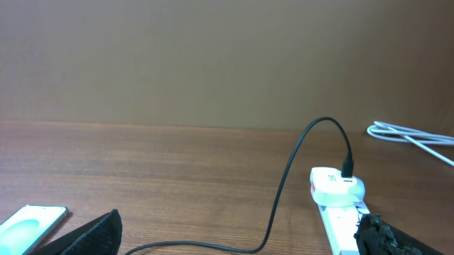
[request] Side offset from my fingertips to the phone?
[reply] Left: 27.9 cm
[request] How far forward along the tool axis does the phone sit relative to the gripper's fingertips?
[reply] Approx. 16.4 cm
